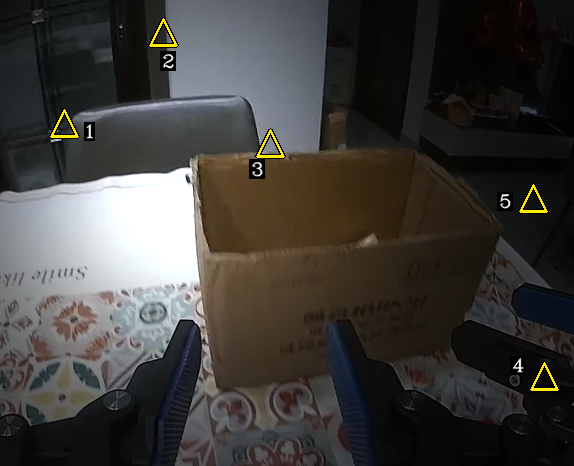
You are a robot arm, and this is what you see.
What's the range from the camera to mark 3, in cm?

Relative to the camera, mark 3 sits at a depth of 150 centimeters.

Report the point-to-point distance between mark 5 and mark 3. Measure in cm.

distance from mark 5 to mark 3 is roughly 197 centimeters

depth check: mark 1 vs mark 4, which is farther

Checking mark 1 against mark 4, the farther from the camera turns out to be mark 1.

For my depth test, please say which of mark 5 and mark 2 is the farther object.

From the camera's viewpoint, the farther of mark 5 and mark 2 is mark 5.

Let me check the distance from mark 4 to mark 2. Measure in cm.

Between mark 4 and mark 2, the distance is 138 centimeters.

